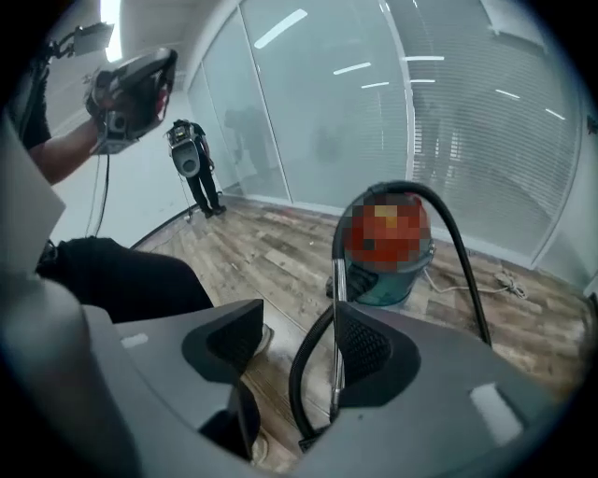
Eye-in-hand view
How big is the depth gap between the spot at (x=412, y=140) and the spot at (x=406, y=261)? 0.232 m
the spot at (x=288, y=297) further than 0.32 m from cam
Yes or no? Yes
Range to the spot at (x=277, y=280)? 0.766 m
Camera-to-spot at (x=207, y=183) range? 1.663 m
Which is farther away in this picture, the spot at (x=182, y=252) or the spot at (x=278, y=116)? The spot at (x=182, y=252)
